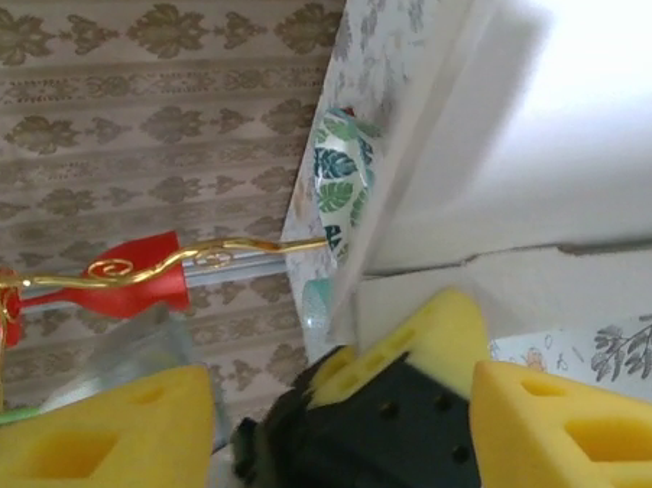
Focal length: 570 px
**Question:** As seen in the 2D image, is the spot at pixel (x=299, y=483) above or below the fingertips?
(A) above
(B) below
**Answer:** B

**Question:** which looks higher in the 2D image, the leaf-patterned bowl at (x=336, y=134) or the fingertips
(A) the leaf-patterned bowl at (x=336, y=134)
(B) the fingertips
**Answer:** A

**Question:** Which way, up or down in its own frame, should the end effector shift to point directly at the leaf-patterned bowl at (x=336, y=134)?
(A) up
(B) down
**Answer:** B

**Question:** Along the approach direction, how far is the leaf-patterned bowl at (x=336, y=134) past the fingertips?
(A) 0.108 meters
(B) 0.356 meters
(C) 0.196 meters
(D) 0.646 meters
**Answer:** B

